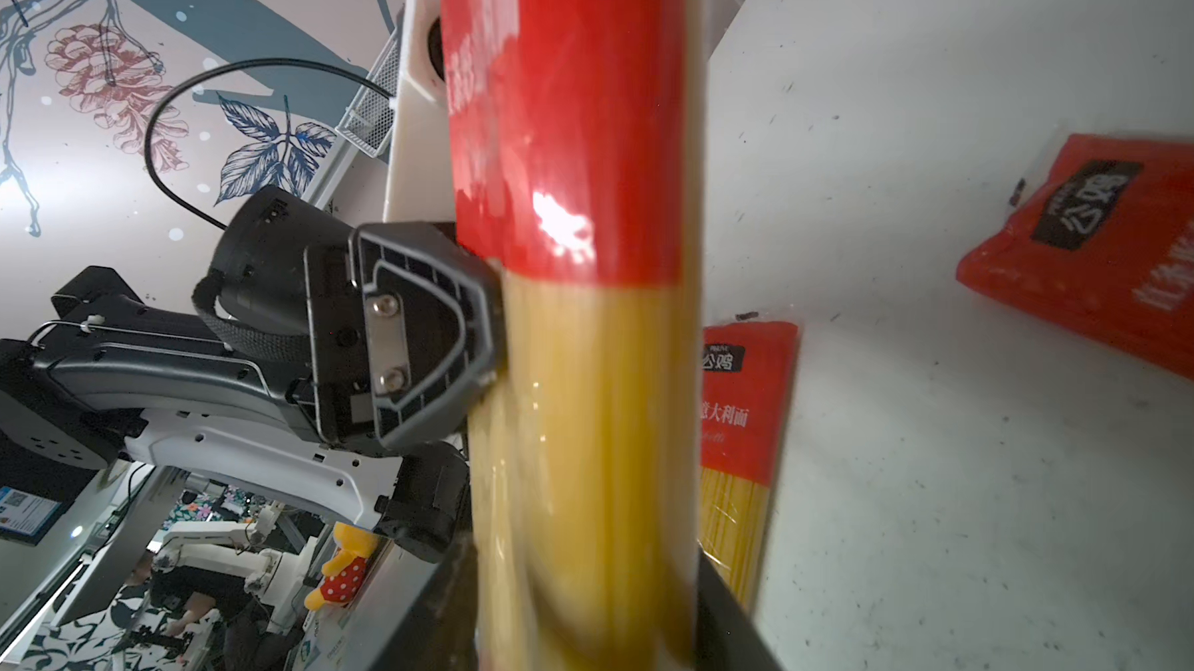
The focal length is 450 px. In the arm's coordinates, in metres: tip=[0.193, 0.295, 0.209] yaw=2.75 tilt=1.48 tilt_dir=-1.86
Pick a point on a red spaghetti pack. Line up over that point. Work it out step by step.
Red spaghetti pack: pixel (1100, 258)
Where the gripper would land: below the image
Gap right in the image: about 0.146 m
Gap up in the image: about 0.107 m
Image right, in the arm's axes = (cos(yaw), sin(yaw)) = (cos(2.75), sin(2.75)) = (-0.924, 0.382)
Image up, in the arm's axes = (-sin(yaw), cos(yaw)) = (-0.382, -0.924)
Move = gap right * image right + gap up * image up = 0.146 * (-0.924, 0.382) + 0.107 * (-0.382, -0.924) = (-0.176, -0.043) m
New position = tip + move = (0.193, 0.295) + (-0.176, -0.043) = (0.017, 0.252) m
Length of the move = sqrt((-0.176)^2 + (-0.043)^2) = 0.181 m
Lined up already (within 0.02 m)? 0.181 >= 0.02, so no
